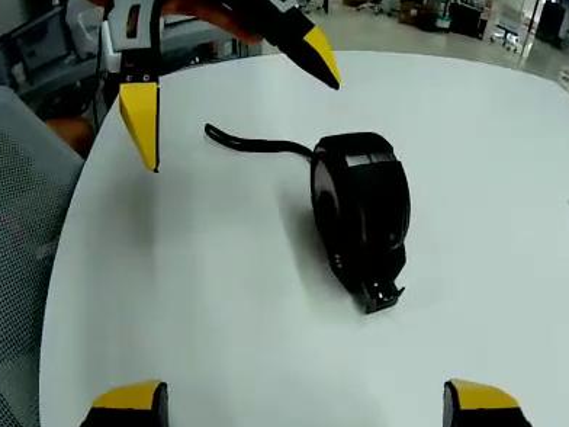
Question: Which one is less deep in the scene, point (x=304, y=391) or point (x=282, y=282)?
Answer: Point (x=304, y=391).

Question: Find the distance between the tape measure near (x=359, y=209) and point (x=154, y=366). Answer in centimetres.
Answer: Approx. 16.3 centimetres.

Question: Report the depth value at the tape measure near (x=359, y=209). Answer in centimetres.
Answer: Approx. 16.4 centimetres.

